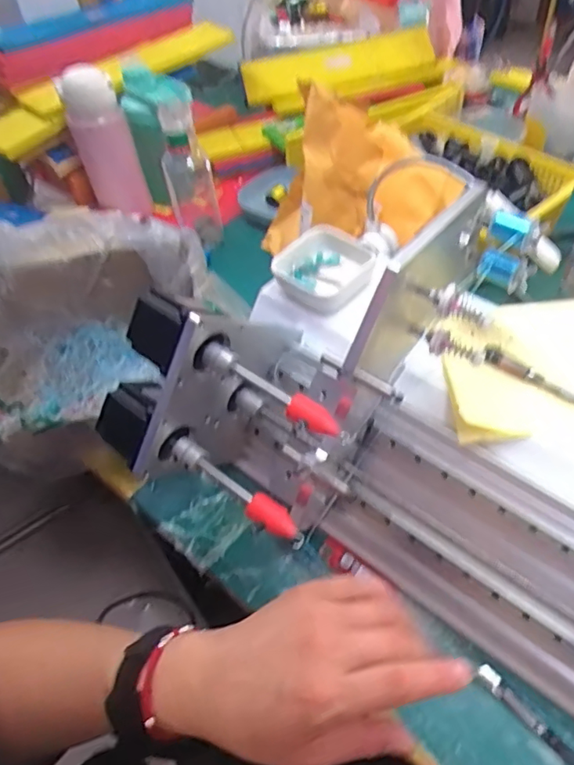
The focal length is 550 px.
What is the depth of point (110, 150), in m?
0.793
